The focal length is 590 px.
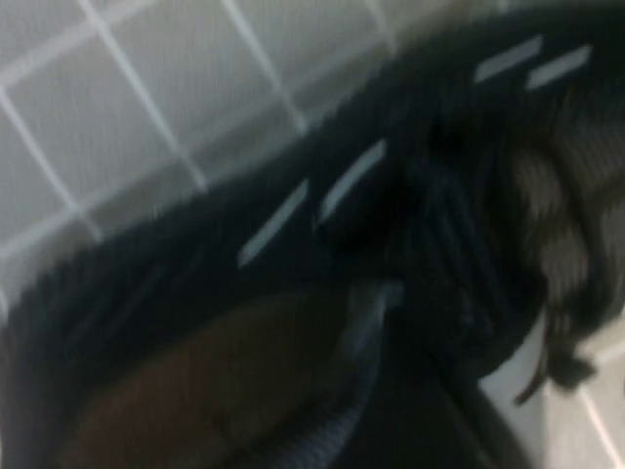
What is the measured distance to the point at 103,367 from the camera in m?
0.192

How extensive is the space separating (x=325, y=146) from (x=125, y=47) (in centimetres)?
7.2

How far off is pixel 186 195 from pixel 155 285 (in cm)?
3.2

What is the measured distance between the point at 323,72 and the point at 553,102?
0.247 feet

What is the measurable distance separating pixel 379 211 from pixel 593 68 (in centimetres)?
8.4

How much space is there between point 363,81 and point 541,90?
2.27 inches

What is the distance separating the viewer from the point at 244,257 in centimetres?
19.6

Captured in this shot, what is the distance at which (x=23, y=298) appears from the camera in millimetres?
200

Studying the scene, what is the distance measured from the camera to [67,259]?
0.200 meters

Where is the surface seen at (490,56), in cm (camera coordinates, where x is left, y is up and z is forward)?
(-6.1, 6.0, 19.3)

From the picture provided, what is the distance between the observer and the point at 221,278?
196 millimetres

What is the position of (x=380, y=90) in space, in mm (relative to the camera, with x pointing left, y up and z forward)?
(-25, 49, 193)

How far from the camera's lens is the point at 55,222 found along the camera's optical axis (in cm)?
19.8

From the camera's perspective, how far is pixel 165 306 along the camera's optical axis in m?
0.195

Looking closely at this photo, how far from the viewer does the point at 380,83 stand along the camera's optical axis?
7.65 inches

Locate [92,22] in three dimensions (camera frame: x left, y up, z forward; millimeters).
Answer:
(68, 70, 189)

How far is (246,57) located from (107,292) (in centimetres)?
9.0

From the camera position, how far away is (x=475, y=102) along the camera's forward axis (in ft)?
0.628
